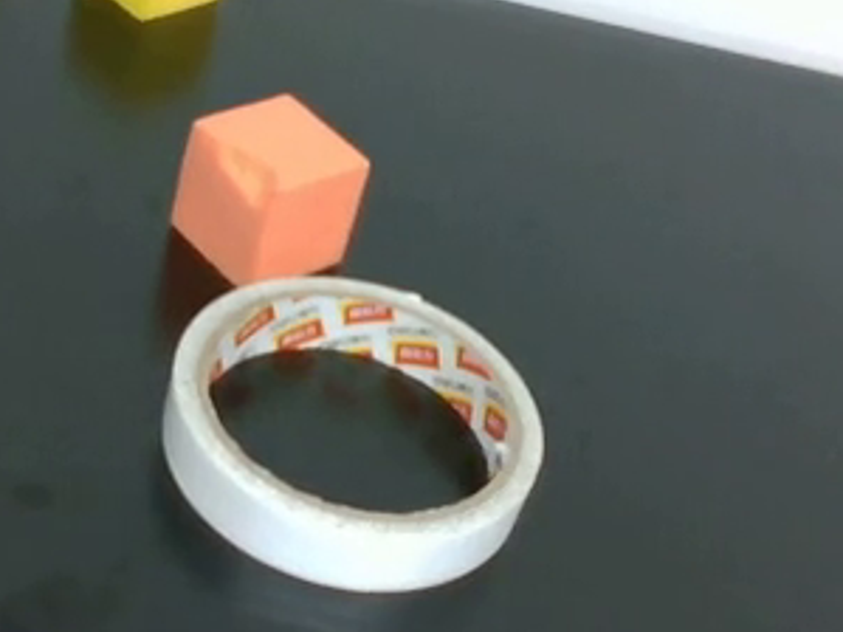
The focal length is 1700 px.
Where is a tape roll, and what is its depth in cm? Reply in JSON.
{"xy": [320, 540], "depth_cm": 39.7}
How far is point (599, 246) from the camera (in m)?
0.53
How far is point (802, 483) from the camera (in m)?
0.47
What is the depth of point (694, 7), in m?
0.66
